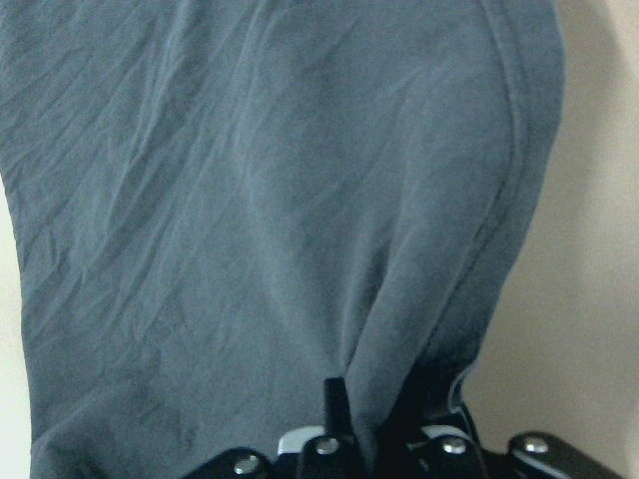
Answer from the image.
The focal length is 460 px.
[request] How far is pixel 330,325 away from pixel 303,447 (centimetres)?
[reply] 13.1
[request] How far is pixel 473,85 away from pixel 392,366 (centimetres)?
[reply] 14.7
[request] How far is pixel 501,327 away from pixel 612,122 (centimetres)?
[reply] 9.8
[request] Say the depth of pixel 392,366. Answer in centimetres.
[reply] 20.3
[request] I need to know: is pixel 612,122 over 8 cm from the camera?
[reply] yes
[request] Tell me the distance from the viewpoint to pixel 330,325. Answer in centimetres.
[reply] 28.0
